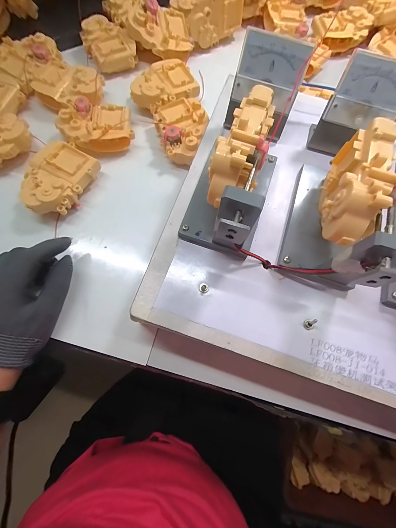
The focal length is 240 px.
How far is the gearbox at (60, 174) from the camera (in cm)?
30.1
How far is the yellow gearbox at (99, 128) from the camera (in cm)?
32.4
